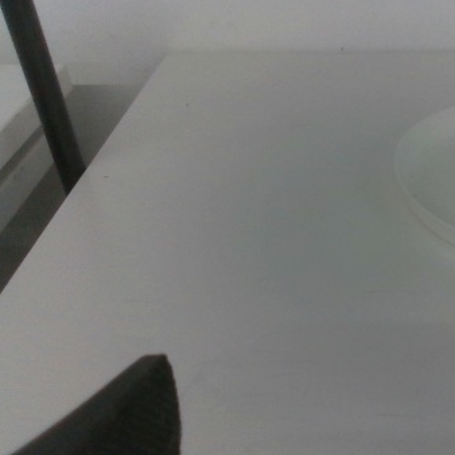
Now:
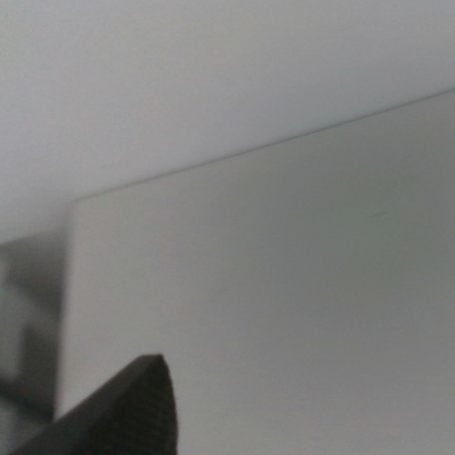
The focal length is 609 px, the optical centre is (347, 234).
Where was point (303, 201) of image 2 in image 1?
[404, 89]
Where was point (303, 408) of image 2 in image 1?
[375, 207]
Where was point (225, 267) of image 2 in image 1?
[314, 113]
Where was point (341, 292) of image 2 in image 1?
[433, 141]
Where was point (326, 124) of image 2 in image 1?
[438, 50]
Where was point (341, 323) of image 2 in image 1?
[429, 159]
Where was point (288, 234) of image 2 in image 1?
[385, 104]
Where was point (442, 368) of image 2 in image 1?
out of view
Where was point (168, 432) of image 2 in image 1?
on the gripper
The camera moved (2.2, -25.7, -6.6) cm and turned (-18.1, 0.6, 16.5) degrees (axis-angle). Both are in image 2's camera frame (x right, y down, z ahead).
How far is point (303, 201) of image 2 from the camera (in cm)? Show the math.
Same point in image 1: (404, 89)
Lens distortion: small
Without the rotation = (404, 89) rotated by (18.1, -0.6, -16.5) degrees = (325, -148)
Parallax in y = -148 − 201 = -349 px
Pixels from centre = -148 − 234 = -382 px
Depth = (focal length × move down − pixels from centre × move ahead) ÷ parallax = (609 × (-25.7) − (-382) × (-6.6)) ÷ (-349) = (-15651.3 − 2521.2) ÷ (-349) = -18172.5 ÷ (-349) = 52.1 cm
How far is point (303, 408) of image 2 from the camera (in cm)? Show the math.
Same point in image 1: (375, 207)
Lens distortion: small
Without the rotation = (375, 207) rotated by (18.1, -0.6, -16.5) degrees = (332, 1)
Parallax in y = 1 − 408 = -407 px
Pixels from centre = 1 − 234 = -233 px
Depth = (focal length × move down − pixels from centre × move ahead) ÷ parallax = (609 × (-25.7) − (-233) × (-6.6)) ÷ (-407) = (-15651.3 − 1537.8) ÷ (-407) = -17189.1 ÷ (-407) = 42.2 cm
